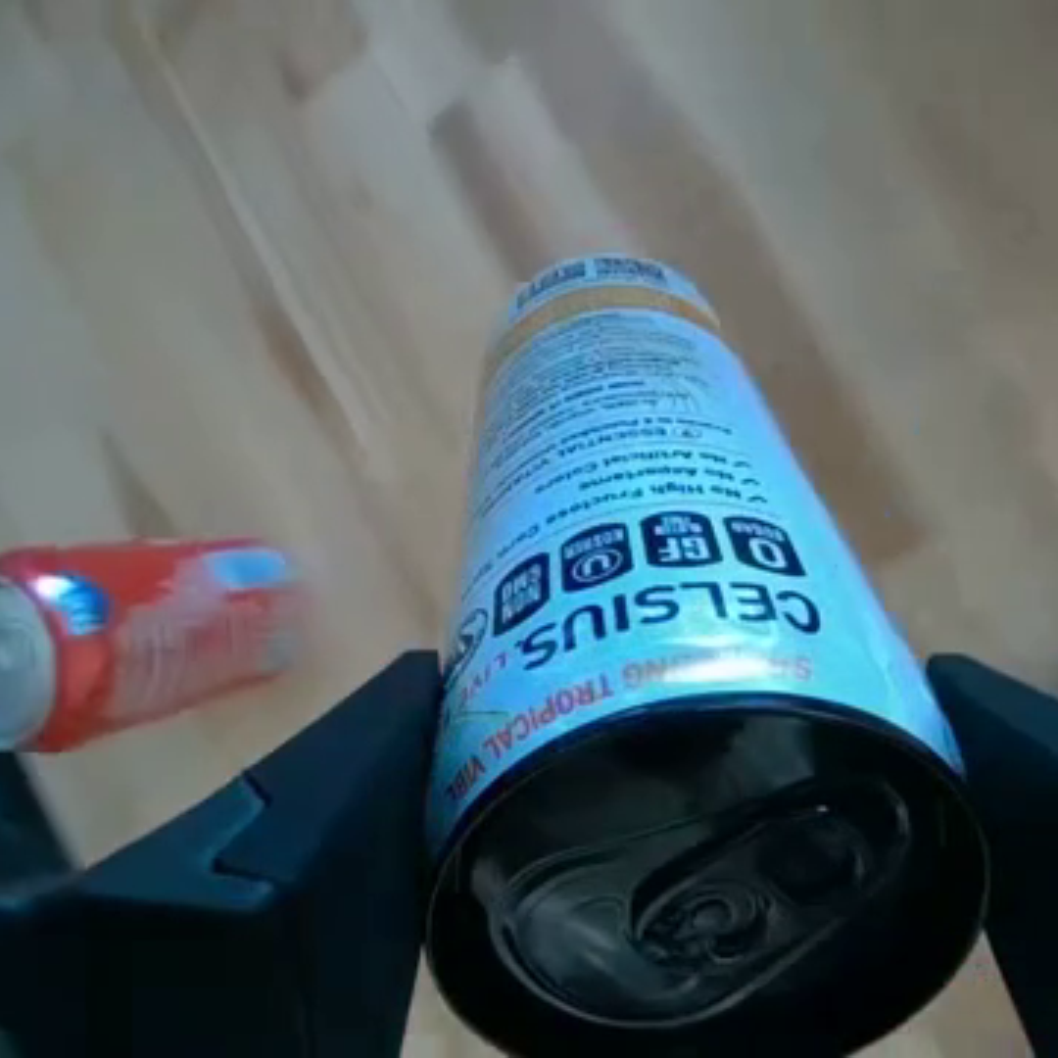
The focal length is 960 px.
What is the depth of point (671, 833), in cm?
8.6
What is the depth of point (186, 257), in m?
0.40
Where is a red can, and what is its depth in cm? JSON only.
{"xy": [83, 636], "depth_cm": 28.9}
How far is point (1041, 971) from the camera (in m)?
0.08
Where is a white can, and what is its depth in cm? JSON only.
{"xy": [697, 745], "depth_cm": 8.2}
